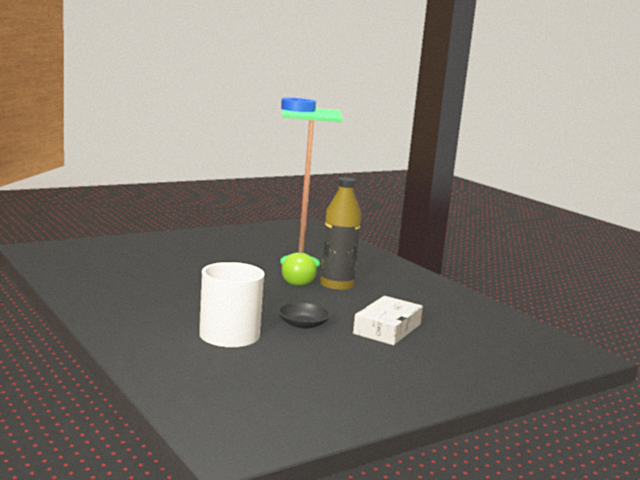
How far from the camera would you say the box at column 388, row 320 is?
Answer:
about 1.24 metres
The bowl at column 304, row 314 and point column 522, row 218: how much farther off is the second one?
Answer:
about 4.69 metres
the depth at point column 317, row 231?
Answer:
about 1.82 metres
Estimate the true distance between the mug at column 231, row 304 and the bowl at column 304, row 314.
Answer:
about 0.18 metres
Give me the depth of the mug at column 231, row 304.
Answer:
about 1.15 metres
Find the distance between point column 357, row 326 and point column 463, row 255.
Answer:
about 3.75 metres
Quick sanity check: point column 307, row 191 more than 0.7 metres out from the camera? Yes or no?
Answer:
yes
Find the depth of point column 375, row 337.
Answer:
about 1.24 metres
